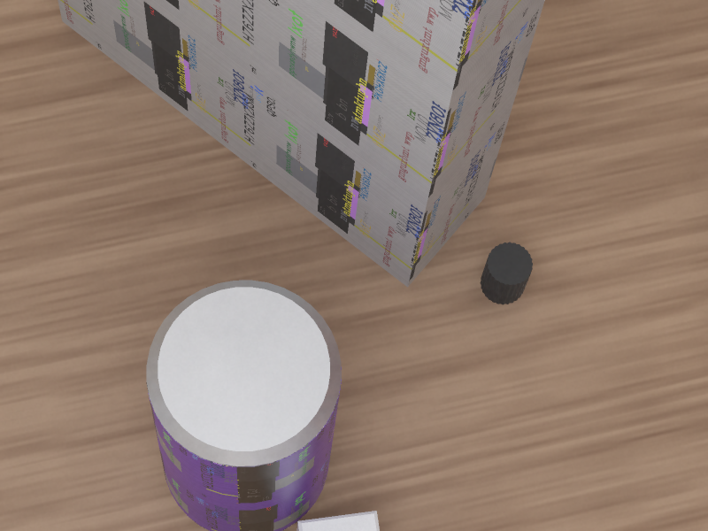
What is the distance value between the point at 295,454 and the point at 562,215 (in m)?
0.212

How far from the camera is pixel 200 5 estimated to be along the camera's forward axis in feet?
2.136

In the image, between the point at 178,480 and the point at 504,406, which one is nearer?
the point at 178,480

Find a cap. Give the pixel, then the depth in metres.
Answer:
(506, 273), 0.714 metres

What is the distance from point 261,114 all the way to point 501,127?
95mm

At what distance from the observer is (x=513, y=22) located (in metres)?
0.574

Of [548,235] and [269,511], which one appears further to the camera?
[548,235]

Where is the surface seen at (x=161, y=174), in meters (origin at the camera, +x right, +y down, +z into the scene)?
(-0.082, -0.039, 0.748)

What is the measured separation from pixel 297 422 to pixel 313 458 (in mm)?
35

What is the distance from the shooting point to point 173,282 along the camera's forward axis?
0.731m

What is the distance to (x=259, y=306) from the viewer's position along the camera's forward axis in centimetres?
60.0

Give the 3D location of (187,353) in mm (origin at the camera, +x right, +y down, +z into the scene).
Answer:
(-56, 30, 592)

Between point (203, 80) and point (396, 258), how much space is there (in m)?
0.106

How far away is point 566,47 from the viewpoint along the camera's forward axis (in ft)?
2.557

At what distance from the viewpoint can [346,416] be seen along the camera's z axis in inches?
28.11

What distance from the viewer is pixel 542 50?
778mm

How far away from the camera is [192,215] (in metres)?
0.742

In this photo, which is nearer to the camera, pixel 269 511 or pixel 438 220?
pixel 269 511
